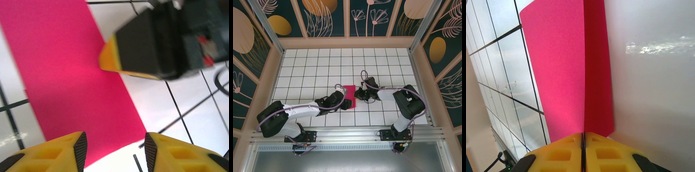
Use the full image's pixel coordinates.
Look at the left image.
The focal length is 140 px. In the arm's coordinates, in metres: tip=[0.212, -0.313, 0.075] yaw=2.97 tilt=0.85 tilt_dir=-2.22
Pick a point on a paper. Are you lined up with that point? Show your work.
Paper: pixel (71, 71)
Where the gripper would land if lowered straight down: (86, 133)
Offset right in the picture ≈ -0.021 m
Offset up in the picture ≈ 0.067 m
Picture right, in the arm's axes = (cos(yaw), sin(yaw)) = (cos(2.97), sin(2.97)) = (-0.985, 0.171)
Picture up, in the arm's axes = (-sin(yaw), cos(yaw)) = (-0.171, -0.985)
Move = offset right · picture right + offset up · picture up = -0.021 · (-0.985, 0.171) + 0.067 · (-0.171, -0.985) = (0.009, -0.070) m
Goal = tip + move = (0.212, -0.313) + (0.009, -0.070) = (0.221, -0.383) m
Distance to move = √(0.009² + (-0.070)²) = 0.071 m
Lined up (within 0.02 m)? 0.071 ≥ 0.02, so no
